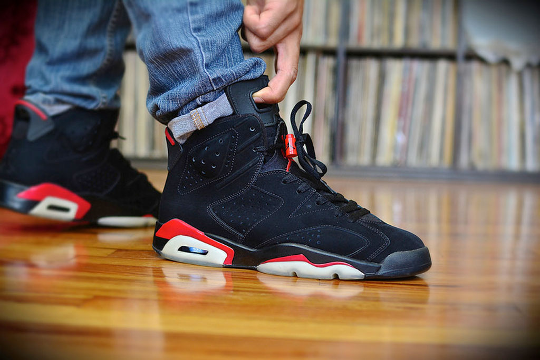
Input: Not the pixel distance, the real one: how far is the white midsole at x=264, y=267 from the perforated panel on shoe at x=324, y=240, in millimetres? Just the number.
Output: 74
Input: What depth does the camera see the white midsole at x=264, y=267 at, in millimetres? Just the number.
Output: 804
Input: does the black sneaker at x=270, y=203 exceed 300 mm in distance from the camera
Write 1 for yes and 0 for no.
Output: 1
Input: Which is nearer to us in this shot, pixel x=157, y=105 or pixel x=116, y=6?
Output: pixel x=157, y=105
